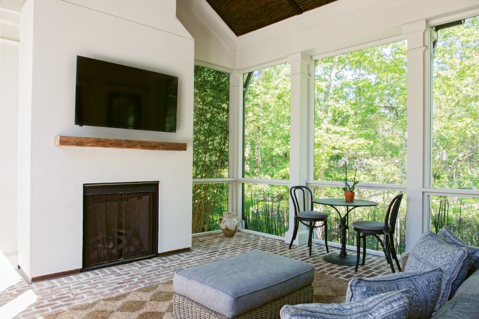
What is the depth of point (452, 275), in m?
1.459
